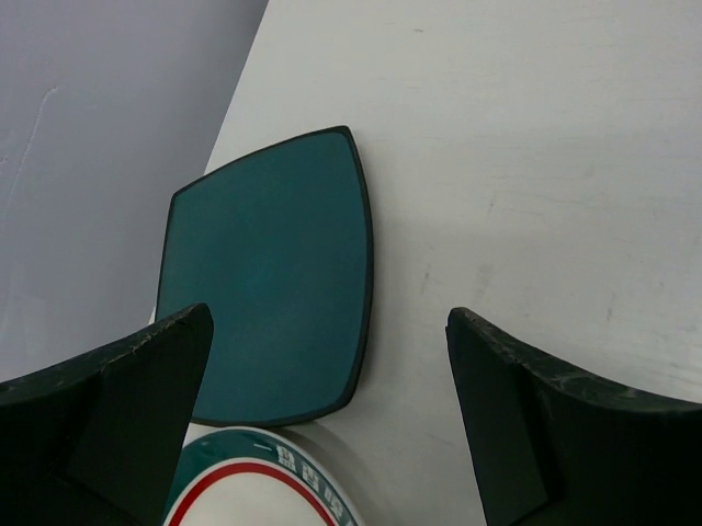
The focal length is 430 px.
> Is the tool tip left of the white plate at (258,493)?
no
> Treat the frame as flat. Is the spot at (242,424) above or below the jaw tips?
below
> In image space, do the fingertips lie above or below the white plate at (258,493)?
above
